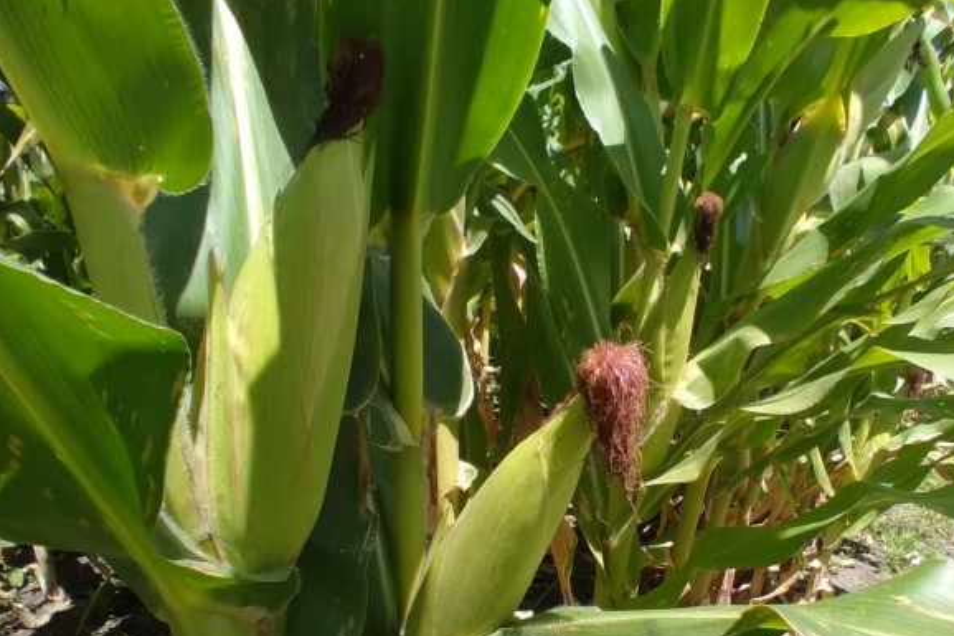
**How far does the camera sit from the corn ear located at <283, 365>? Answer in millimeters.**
Around 492mm

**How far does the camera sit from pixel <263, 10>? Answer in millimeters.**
Around 616mm

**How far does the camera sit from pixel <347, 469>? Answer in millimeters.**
Around 682mm

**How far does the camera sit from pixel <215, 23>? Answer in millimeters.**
Around 592mm

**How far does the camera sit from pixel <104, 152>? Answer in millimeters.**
Around 462mm

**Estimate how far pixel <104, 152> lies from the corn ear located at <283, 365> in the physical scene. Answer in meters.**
Around 0.131m

